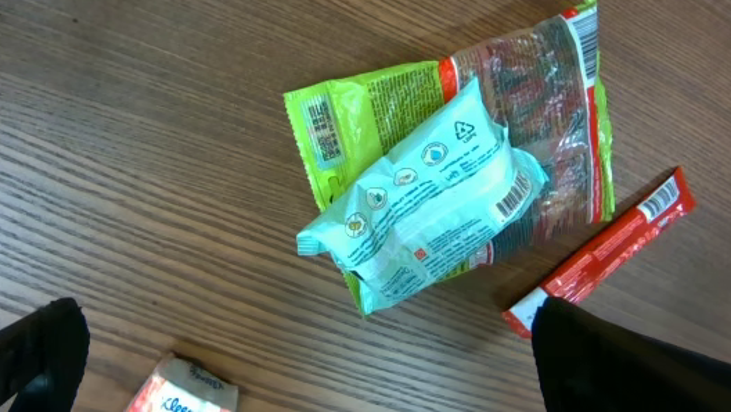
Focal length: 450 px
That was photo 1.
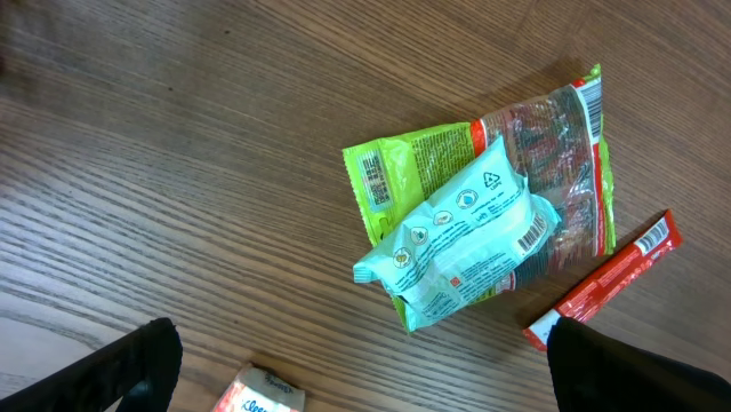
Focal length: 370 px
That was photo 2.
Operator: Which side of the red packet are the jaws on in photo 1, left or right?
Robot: Left
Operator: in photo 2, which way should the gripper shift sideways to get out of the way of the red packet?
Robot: Left
